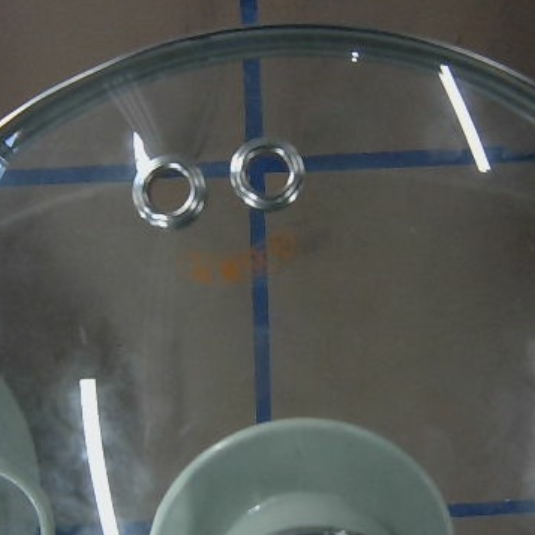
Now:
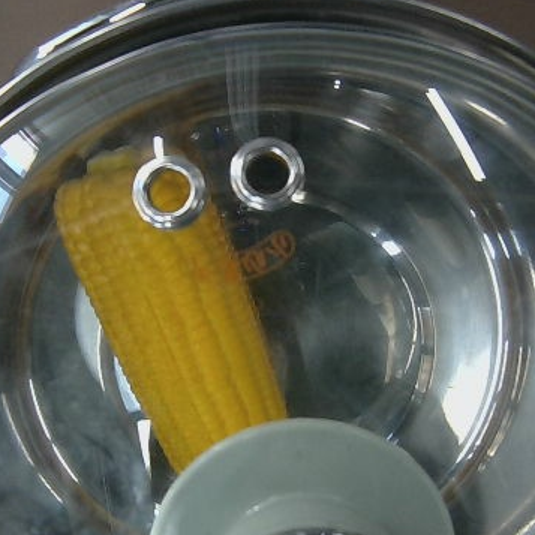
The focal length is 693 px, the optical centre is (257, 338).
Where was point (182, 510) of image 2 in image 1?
moved
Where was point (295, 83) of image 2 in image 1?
moved
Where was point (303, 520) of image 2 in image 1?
moved
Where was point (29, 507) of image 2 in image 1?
out of view
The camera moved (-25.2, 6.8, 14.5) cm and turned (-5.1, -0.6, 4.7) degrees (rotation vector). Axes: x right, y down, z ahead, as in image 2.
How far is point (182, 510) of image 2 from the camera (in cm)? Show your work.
Match in image 1: it moved, so can't triangulate
Depth ≈ 16.0 cm
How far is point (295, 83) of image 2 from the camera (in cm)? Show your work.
Match in image 1: it moved, so can't triangulate
Depth ≈ 18.8 cm
